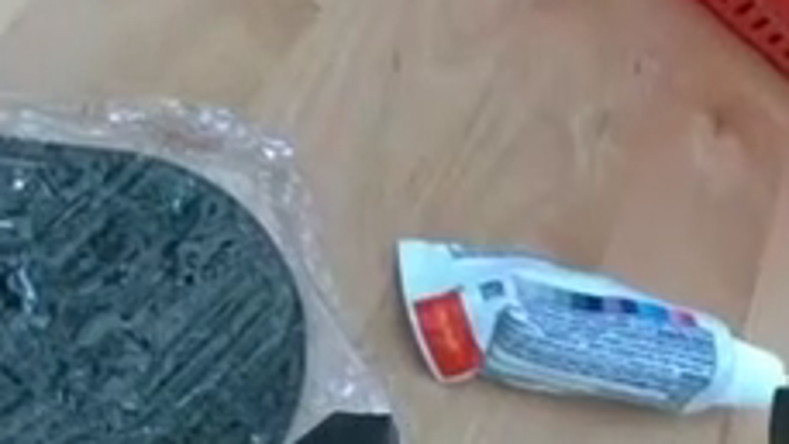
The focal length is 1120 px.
Input: Sweeping the bagged dark disc closer to the white toothpaste tube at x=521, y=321: fingers go on which side of the bagged dark disc, right or left, in the camera view?
Output: left
Input: If I want a cropped picture showing the bagged dark disc without the white toothpaste tube, should I cut from the left or right side?
Output: right
